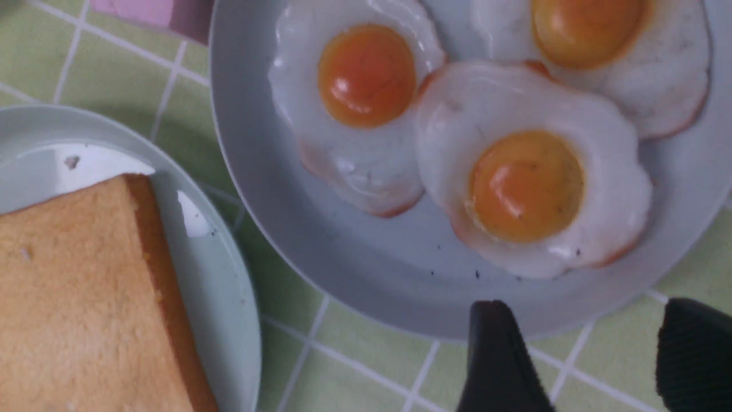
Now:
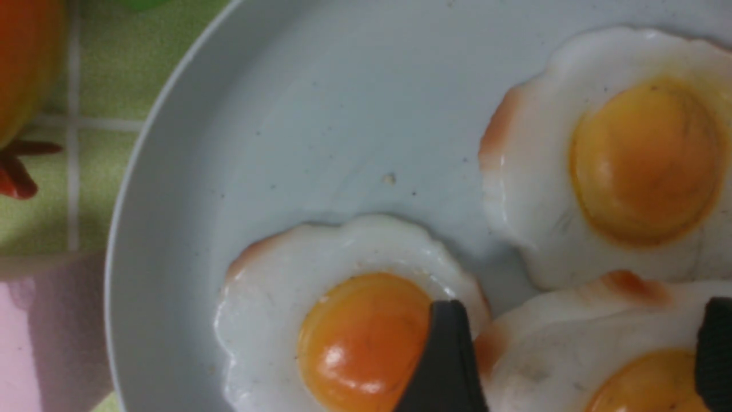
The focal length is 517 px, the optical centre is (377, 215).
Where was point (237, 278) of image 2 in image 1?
[298, 1]
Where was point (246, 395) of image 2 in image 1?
[279, 75]
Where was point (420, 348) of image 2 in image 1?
[393, 78]
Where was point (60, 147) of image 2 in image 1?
out of view
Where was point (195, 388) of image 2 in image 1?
[252, 60]
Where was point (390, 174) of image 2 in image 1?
out of view
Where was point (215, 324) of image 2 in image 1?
[277, 22]
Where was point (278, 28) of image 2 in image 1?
out of view
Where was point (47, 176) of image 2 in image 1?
out of view
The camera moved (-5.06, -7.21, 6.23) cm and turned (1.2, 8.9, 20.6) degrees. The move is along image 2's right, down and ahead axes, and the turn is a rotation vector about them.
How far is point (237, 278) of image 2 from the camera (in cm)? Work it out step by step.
In image 1: (298, 1)
Lens distortion: small
With the camera's turn undone = (298, 1) rotated by (-1.2, -8.9, -20.6) degrees = (143, 61)
Disparity in y = 61 − 278 = -217 px
Pixels from centre = 61 − 215 = -154 px
Depth = (focal length × move down − pixels from centre × move ahead) ÷ disparity = (517 × (-7.21) − (-154) × 6.23) ÷ (-217) = (-3727.57 − (-959.42)) ÷ (-217) = -2768.15 ÷ (-217) = 12.8 cm
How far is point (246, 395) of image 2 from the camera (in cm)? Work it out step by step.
In image 1: (279, 75)
Lens distortion: small
With the camera's turn undone = (279, 75) rotated by (-1.2, -8.9, -20.6) degrees = (151, 140)
Disparity in y = 140 − 395 = -255 px
Pixels from centre = 140 − 215 = -75 px
Depth = (focal length × move down − pixels from centre × move ahead) ÷ disparity = (517 × (-7.21) − (-75) × 6.23) ÷ (-255) = (-3727.57 − (-467.25)) ÷ (-255) = -3260.32 ÷ (-255) = 12.8 cm
